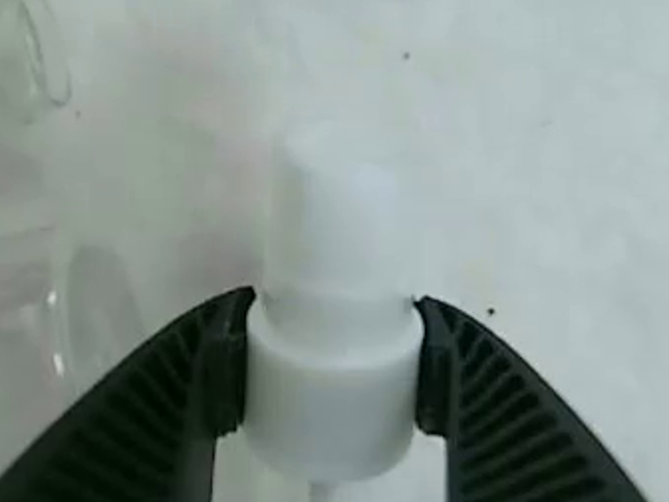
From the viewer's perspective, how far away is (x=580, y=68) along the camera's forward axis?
143 mm

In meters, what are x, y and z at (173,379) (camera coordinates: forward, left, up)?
(0.116, 0.021, -0.017)

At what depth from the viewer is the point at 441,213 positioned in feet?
0.478

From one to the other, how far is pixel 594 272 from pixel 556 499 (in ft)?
0.201

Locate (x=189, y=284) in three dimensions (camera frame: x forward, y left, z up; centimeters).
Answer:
(14.9, 2.4, -0.6)

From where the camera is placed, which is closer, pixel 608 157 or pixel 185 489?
pixel 185 489

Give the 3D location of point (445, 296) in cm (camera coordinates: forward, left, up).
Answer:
(14.8, -1.8, -0.8)

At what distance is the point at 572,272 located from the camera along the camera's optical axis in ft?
0.482

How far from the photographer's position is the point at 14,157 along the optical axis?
0.478 ft

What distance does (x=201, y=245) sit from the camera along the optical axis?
148mm

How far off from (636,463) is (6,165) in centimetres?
11.5

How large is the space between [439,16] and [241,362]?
0.063 meters

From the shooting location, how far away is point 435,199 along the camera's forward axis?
0.145m

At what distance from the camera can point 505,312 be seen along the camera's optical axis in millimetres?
148

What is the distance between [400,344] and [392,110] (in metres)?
0.042

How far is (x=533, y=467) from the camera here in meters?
0.099

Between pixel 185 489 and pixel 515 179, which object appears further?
pixel 515 179

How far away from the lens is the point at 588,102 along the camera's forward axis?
0.470 feet

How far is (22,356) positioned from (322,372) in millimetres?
60

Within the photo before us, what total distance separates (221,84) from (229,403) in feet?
0.172

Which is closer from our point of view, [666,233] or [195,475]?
[195,475]
